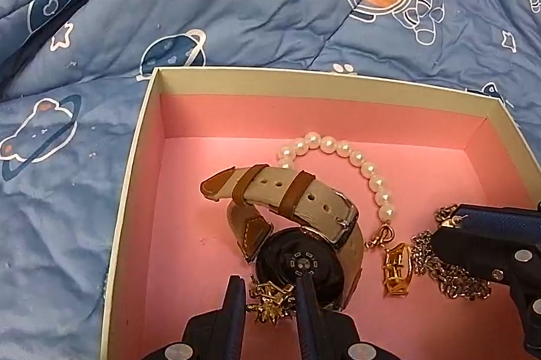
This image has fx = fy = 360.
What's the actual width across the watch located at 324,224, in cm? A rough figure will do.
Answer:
About 7 cm across.
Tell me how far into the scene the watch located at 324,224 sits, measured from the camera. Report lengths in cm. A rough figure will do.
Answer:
It's roughly 11 cm from the lens.
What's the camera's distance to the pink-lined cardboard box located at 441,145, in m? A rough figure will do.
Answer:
Around 0.22 m.
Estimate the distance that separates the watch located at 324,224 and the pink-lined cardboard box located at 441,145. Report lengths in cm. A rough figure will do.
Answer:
I'd say 15 cm.
